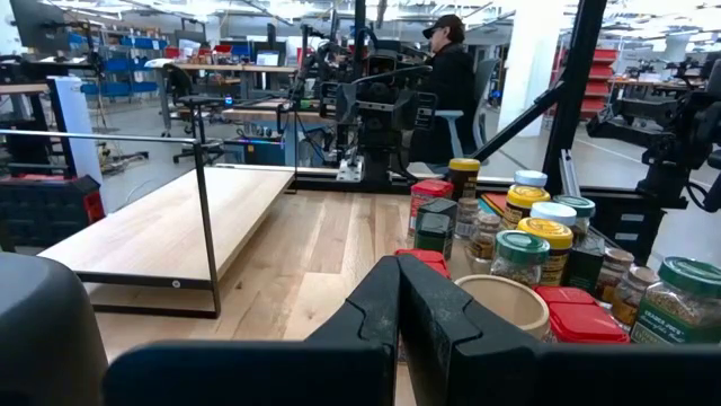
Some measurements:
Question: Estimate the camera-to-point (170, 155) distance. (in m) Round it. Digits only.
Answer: 3.7

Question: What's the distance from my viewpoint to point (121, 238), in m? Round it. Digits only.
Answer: 0.4

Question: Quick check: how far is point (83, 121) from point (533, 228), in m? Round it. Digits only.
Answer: 3.1

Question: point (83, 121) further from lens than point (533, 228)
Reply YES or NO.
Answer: YES.

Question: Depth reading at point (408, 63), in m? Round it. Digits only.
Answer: 0.6

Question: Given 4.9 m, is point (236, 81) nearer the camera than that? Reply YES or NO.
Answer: YES.

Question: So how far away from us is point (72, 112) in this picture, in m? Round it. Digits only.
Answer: 2.5

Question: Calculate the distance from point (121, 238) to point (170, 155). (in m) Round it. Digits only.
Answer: 3.7

